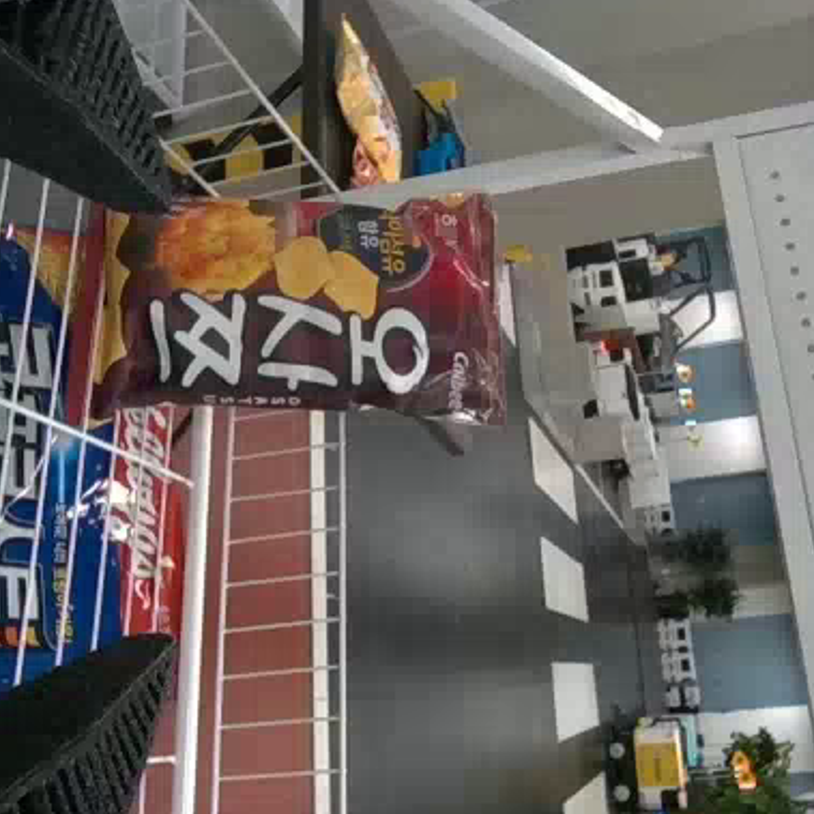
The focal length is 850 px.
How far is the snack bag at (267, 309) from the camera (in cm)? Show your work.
Physical span ~ 22.5 cm
Edge pixels: (104, 309), (495, 309)
Span in pixels = 495 - 104 = 391 px
Depth = focal length * physical span / span in pixels = 850 * 22.5 / 391 = 48.9 cm
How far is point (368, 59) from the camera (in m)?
1.461
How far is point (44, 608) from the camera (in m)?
0.449
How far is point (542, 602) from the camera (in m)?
5.825
